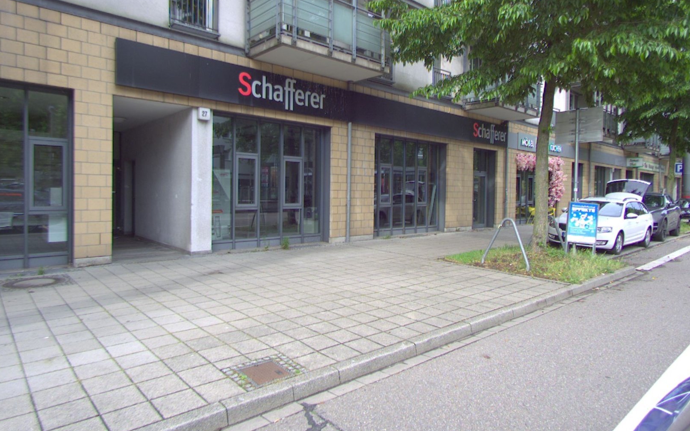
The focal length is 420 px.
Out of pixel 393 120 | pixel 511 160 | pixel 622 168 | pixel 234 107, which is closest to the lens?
pixel 234 107

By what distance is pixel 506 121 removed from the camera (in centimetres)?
1689

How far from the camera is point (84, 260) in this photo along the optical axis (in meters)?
7.23

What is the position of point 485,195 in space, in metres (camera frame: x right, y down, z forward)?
(5.71, -0.80, 17.61)

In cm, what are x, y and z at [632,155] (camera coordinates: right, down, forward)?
(1872, -382, 2839)

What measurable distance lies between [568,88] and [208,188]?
406 inches

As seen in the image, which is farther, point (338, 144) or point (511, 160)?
point (511, 160)

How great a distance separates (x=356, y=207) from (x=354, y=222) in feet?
1.35

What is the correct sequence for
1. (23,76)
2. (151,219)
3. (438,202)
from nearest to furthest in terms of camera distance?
(23,76) → (151,219) → (438,202)

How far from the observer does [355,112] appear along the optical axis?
1137 centimetres

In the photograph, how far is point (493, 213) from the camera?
1724cm

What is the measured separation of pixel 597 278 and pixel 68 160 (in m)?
9.54

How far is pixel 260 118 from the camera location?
9.93 m

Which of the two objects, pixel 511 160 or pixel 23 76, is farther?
pixel 511 160

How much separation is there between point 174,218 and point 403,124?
7038mm

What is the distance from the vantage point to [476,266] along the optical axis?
8370mm

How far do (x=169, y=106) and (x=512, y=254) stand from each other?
26.0ft

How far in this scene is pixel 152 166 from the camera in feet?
33.8

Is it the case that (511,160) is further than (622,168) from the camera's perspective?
No

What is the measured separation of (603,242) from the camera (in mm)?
11546

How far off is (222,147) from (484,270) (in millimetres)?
13197

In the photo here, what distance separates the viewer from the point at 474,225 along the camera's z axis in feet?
54.8

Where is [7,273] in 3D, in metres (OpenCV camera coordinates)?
(-5.41, 0.89, 6.61)
